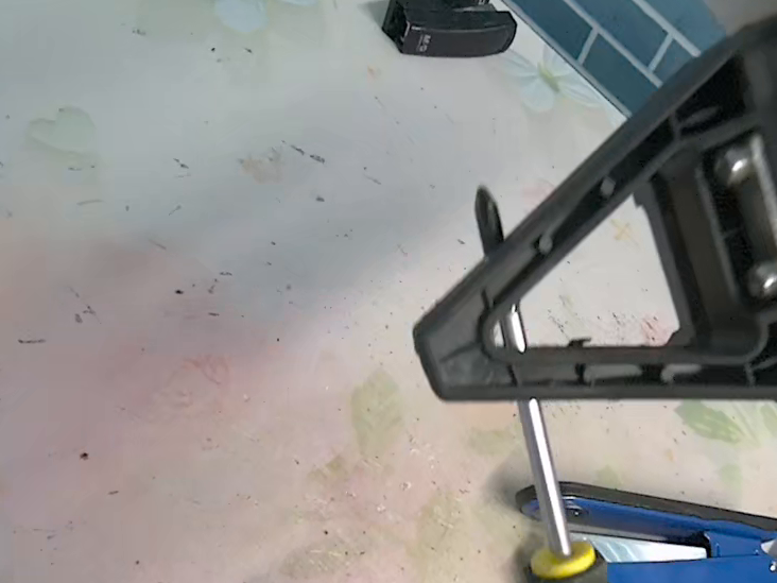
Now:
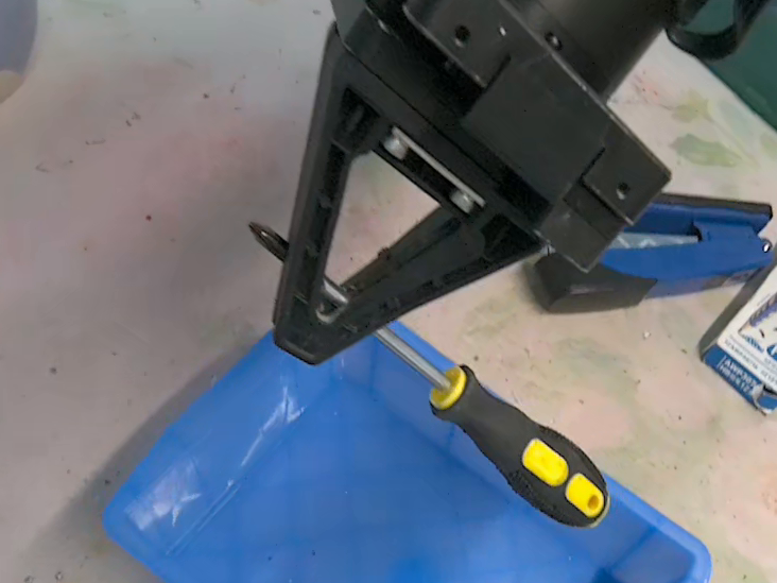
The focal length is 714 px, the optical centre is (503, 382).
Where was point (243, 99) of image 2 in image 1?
[225, 301]
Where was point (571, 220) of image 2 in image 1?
moved
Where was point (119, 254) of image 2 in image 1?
[37, 508]
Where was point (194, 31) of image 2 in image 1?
[179, 203]
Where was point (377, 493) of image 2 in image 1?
out of view
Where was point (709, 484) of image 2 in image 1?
out of view
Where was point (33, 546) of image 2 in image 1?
out of view
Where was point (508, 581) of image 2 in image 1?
out of view
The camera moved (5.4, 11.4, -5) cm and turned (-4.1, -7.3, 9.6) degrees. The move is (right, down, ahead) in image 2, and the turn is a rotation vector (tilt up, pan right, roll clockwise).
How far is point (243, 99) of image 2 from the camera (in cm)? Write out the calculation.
In image 1: (225, 301)
Lens distortion: small, but non-square pixels can throw off triangulation
Depth ≈ 42.9 cm
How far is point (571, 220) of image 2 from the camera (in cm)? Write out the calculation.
In image 1: it moved, so can't triangulate
Depth ≈ 15.3 cm
